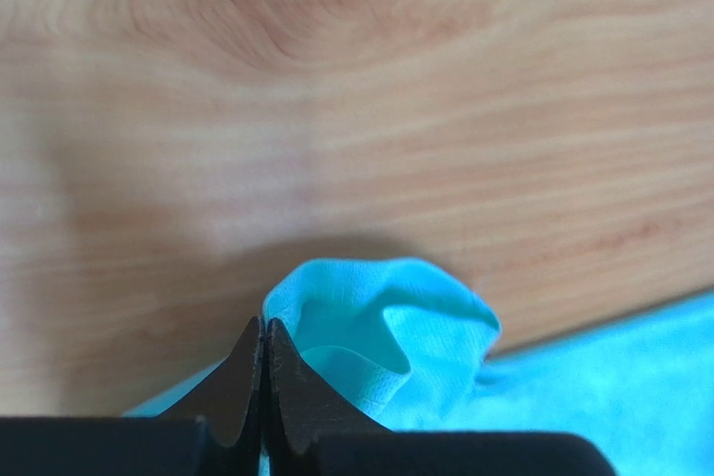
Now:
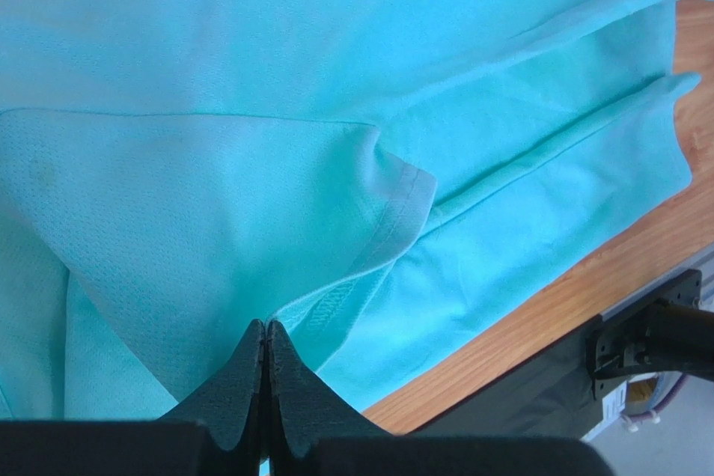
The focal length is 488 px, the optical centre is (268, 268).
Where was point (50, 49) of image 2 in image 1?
out of view
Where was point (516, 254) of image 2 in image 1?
out of view
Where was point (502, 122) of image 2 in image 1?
out of view
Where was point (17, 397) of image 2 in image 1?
out of view
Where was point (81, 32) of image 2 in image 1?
out of view
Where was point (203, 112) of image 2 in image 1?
out of view
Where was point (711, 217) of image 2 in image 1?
out of view
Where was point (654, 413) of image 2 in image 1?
out of view
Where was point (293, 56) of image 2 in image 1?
out of view
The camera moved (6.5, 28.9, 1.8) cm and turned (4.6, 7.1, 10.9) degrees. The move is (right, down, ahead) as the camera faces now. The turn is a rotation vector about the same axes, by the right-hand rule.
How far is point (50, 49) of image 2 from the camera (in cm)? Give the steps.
Same point in image 1: out of view, so can't triangulate
Depth by eye ≈ 19.0 cm
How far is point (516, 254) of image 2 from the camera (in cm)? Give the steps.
Same point in image 1: out of view, so can't triangulate
Depth by eye ≈ 35.9 cm
